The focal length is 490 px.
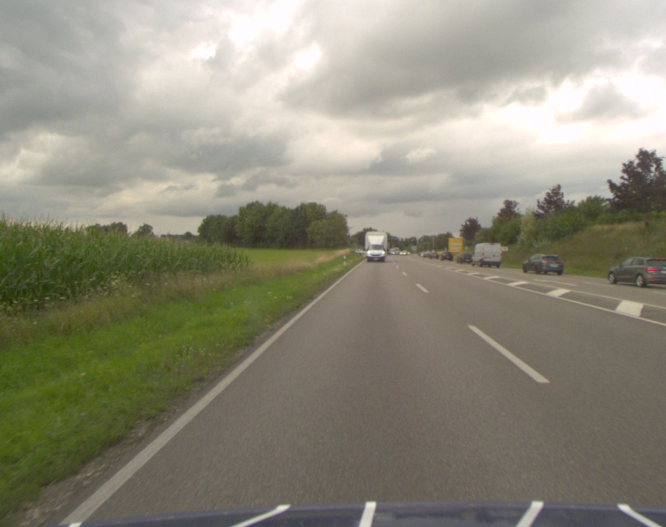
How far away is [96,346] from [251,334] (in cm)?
269

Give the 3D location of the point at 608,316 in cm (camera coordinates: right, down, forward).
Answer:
(661, 125, 1127)

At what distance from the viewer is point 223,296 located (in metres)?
17.0

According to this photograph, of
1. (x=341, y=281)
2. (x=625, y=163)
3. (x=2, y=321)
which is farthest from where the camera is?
(x=625, y=163)

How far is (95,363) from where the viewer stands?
27.0 feet

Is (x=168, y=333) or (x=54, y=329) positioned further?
(x=168, y=333)

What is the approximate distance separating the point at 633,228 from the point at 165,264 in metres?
42.2

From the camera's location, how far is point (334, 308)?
14.0 m

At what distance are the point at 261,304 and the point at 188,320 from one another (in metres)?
3.11

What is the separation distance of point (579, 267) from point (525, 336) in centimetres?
3694

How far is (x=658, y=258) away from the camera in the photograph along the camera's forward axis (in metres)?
32.4

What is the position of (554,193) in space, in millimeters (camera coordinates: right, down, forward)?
(27328, -8631, 58285)

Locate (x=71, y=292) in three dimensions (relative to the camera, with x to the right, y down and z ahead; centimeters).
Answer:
(-577, 65, 1153)

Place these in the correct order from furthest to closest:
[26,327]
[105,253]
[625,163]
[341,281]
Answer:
[625,163] → [341,281] → [105,253] → [26,327]

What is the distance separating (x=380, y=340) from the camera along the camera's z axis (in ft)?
29.0

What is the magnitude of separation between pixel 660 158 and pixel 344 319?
37278mm

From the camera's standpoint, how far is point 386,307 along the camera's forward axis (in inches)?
542

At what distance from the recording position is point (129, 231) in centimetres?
2014

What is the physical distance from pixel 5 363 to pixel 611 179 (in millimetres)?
42958

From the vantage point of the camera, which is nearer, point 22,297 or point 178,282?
point 22,297

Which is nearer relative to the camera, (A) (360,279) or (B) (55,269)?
(B) (55,269)

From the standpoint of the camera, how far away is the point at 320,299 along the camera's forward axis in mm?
16339

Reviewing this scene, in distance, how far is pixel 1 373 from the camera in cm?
713
